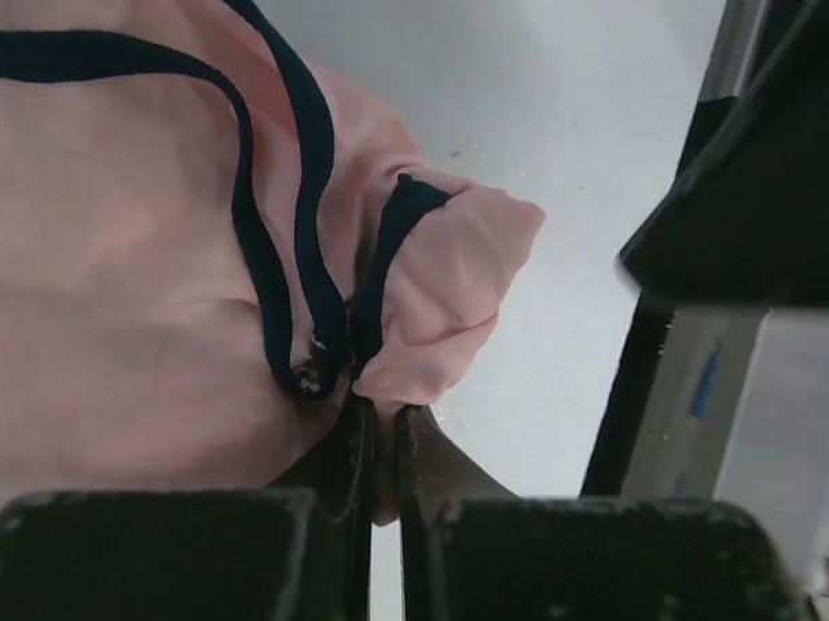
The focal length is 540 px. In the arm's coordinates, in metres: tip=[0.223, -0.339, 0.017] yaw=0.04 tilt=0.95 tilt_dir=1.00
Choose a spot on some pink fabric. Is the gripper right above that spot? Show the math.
Pink fabric: pixel (109, 367)
Spot straight below the gripper: (368, 391)
Offset right in the picture ≈ -0.067 m
Offset up in the picture ≈ 0.018 m
Picture right, in the arm's axes = (cos(yaw), sin(yaw)) = (cos(0.04), sin(0.04)) = (0.999, 0.040)
Picture up, in the arm's axes = (-sin(yaw), cos(yaw)) = (-0.040, 0.999)
Move = offset right × picture right + offset up × picture up = -0.067 × (0.999, 0.040) + 0.018 × (-0.040, 0.999) = (-0.068, 0.015) m
Goal = tip + move = (0.223, -0.339) + (-0.068, 0.015) = (0.155, -0.324) m
Distance to move = √((-0.068)² + 0.015²) = 0.070 m
Lined up (within 0.02 m)? 0.070 ≥ 0.02, so no
